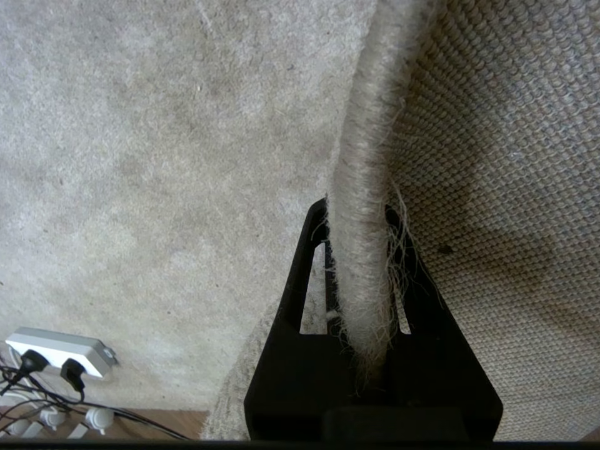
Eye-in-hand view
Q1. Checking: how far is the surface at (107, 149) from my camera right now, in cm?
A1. 33.7cm

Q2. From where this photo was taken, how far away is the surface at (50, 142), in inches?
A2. 14.1in

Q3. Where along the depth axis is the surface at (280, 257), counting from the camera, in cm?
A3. 34.5cm

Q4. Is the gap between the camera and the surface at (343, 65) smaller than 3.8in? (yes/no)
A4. No

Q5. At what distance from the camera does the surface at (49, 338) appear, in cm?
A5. 62.0cm

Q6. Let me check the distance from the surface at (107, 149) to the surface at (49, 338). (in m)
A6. 0.429m

